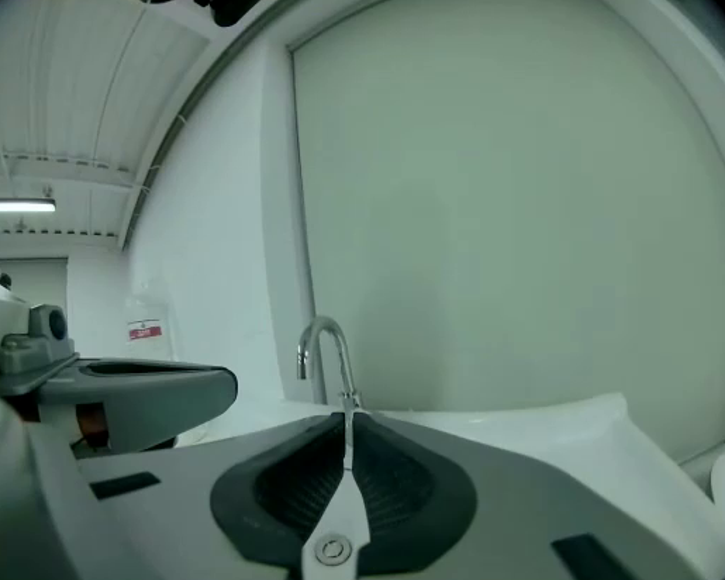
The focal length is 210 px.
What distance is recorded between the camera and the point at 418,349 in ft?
1.66

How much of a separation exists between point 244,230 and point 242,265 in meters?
0.11

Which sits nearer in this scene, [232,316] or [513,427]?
[513,427]

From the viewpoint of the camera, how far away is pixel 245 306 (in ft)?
1.92

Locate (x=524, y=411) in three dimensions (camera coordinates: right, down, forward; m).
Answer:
(0.270, 0.193, 0.273)

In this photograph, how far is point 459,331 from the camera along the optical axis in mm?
466

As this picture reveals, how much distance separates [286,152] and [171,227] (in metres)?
0.90

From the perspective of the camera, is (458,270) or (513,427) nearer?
(513,427)

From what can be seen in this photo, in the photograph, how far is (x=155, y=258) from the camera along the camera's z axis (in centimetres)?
112.7

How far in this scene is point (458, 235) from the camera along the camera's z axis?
47.3cm

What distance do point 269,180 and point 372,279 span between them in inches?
17.50

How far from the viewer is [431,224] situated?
502 mm

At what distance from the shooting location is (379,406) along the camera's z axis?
1.795 feet

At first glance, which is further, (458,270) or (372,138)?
(372,138)

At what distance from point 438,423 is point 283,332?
1.455 ft

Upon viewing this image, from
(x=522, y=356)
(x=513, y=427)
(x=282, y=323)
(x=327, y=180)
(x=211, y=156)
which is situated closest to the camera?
(x=513, y=427)

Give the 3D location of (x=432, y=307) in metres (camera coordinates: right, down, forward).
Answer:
(0.168, 0.041, 0.496)

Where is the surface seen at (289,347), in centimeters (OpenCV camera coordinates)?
(-20.8, 16.2, 56.8)

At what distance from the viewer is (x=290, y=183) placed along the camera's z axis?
67.9 cm

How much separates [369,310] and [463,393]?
12.49 inches

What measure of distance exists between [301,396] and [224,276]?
0.48 m

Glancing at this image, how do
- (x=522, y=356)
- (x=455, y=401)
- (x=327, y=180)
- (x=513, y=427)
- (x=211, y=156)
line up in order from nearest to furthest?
1. (x=513, y=427)
2. (x=522, y=356)
3. (x=455, y=401)
4. (x=327, y=180)
5. (x=211, y=156)

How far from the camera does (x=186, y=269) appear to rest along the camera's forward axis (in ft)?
2.67
